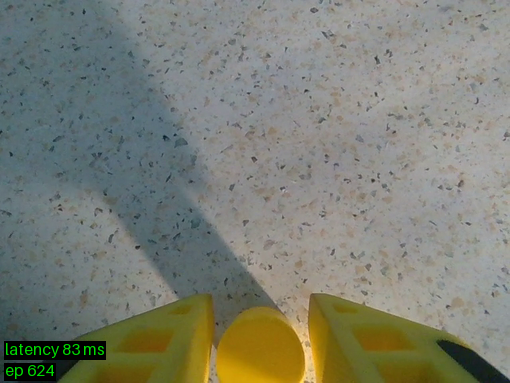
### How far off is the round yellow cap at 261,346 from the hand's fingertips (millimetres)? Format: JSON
{"answer_mm": 11}

